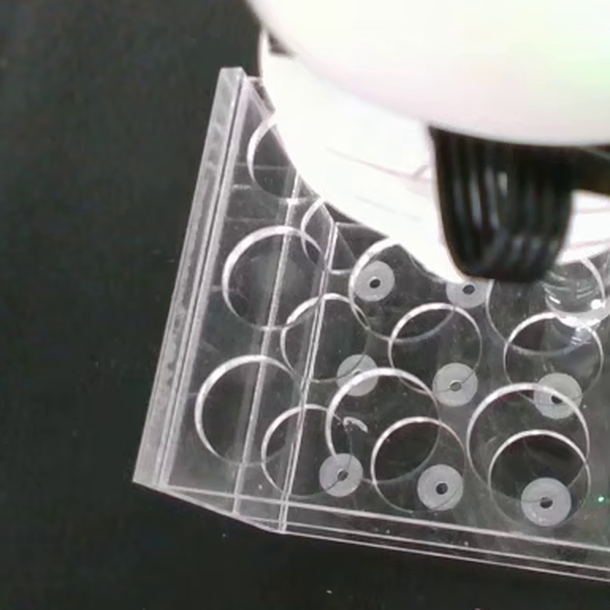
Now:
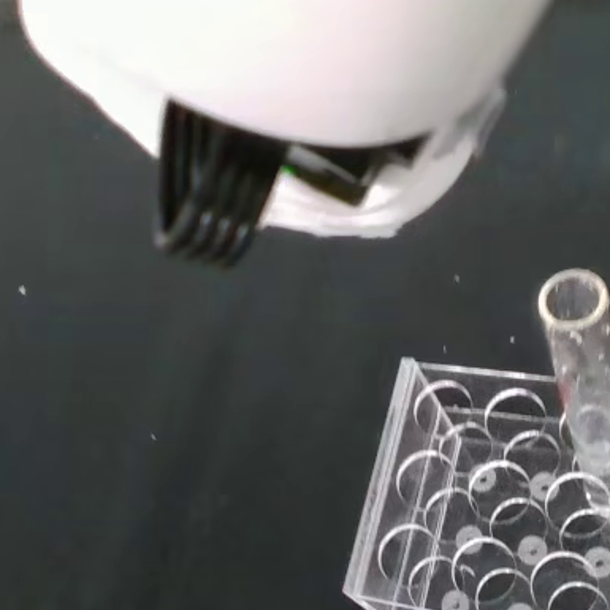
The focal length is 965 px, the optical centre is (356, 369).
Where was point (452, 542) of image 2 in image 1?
[330, 381]
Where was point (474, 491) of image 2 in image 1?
[360, 299]
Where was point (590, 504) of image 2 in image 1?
[548, 305]
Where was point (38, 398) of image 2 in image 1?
out of view
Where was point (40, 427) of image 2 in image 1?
out of view
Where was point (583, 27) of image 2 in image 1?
out of view
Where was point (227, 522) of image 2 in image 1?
out of view
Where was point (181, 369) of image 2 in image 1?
out of view
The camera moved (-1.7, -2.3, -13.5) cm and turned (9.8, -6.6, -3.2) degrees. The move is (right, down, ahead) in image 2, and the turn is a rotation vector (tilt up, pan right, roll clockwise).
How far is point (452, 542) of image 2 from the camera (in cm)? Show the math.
Match in image 1: (330, 381)
Lens distortion: small
Without the rotation = (330, 381) rotated by (-9.8, 6.6, 3.2) degrees = (437, 550)
Shift in x = 437 - 452 = -15 px
Pixels from centre = 437 - 356 = 81 px
Depth = (focal length · move right - pixels from centre · move ahead) / shift = (965 · (-1.7) - 81 · (-13.5)) / (-15) = (-1640.5 - (-1093.5)) / (-15) = -547 / (-15) = 36.5 cm
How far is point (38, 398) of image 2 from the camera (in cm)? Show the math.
Match in image 1: out of view, so can't triangulate
Estimated depth ≈ 45.4 cm
